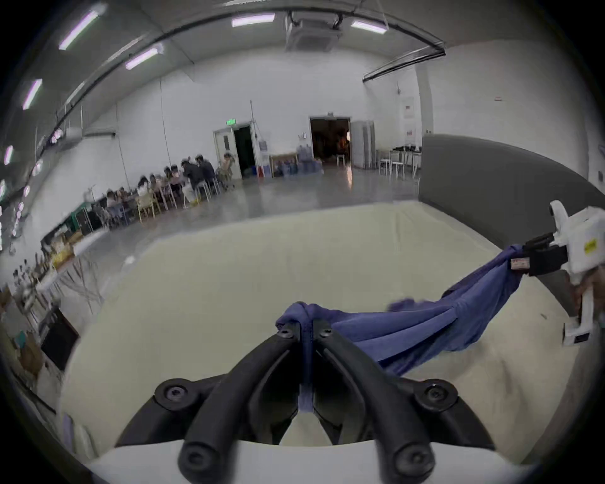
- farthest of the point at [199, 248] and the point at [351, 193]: point at [351, 193]
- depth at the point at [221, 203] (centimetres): 364
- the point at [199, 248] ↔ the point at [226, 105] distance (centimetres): 662
